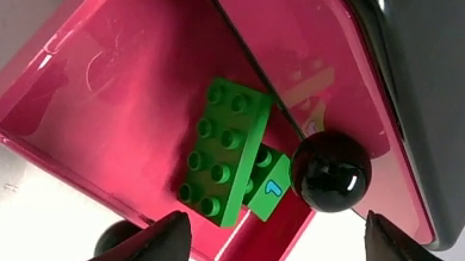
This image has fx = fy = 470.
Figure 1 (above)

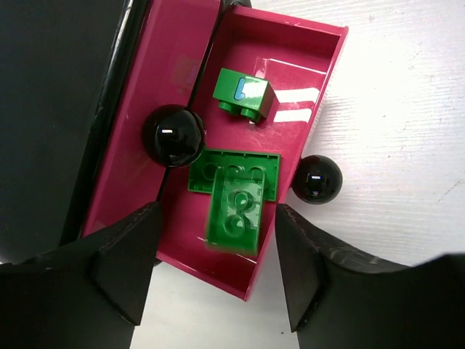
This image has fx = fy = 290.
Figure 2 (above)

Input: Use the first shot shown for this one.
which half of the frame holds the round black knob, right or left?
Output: right
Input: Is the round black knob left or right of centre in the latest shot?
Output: right
